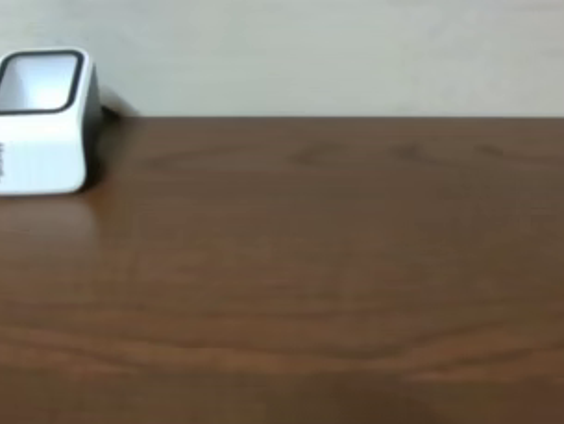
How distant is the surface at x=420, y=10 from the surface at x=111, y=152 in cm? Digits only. 30.8
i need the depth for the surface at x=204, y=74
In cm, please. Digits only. 58.1
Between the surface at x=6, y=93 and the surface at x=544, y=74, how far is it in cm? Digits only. 47.9
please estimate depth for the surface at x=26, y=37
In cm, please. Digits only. 56.8
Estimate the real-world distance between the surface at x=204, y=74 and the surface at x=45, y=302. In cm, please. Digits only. 29.3
